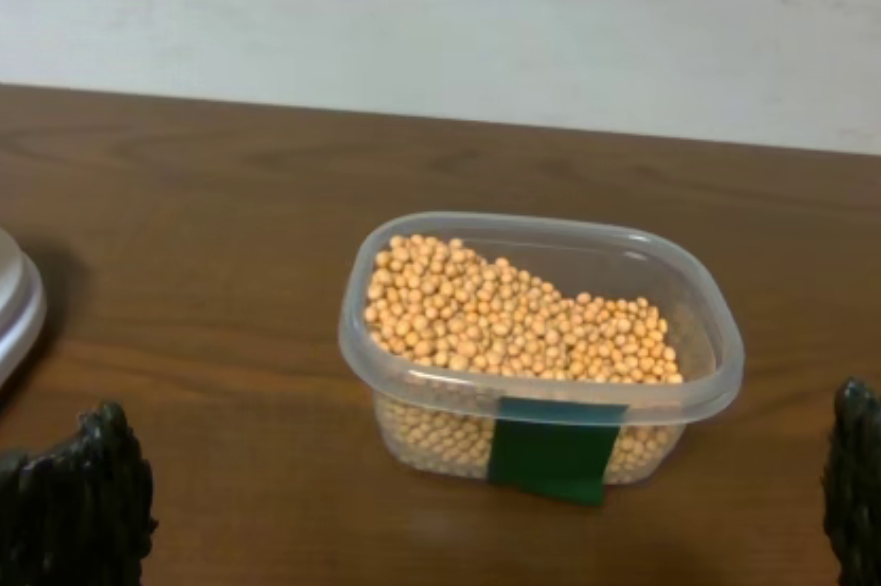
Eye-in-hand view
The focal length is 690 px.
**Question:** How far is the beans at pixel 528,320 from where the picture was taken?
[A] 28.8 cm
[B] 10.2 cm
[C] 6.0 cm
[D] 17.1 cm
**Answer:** [A] 28.8 cm

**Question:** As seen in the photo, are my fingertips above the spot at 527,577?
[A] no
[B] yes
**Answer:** [B] yes

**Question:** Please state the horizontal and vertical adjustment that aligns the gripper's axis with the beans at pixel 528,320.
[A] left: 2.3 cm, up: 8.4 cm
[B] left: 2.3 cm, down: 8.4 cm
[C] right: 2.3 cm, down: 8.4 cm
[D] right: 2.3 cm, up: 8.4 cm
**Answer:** [C] right: 2.3 cm, down: 8.4 cm

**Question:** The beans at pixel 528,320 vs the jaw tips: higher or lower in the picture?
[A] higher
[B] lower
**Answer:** [A] higher

